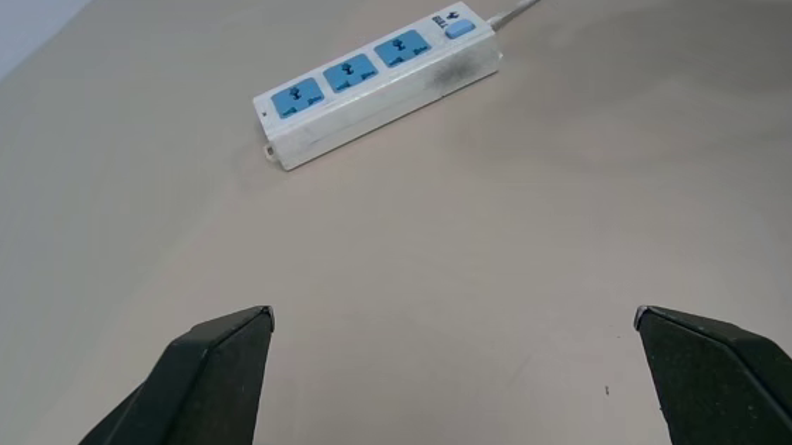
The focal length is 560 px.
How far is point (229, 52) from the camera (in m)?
0.499
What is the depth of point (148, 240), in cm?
38.3
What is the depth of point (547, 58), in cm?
38.6
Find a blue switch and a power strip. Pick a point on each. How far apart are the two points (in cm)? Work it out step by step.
Blue switch: pixel (461, 27), depth ≈ 37.9 cm
Power strip: pixel (443, 52), depth ≈ 37.6 cm
Gap in the image plane ≈ 2.3 cm
Depth gap = 37.9 - 37.6 = 0.3 cm
Distance = sqrt(gap in the image plane^2 + depth gap^2) = sqrt(2.3^2 + 0.3^2) = 2.3 cm
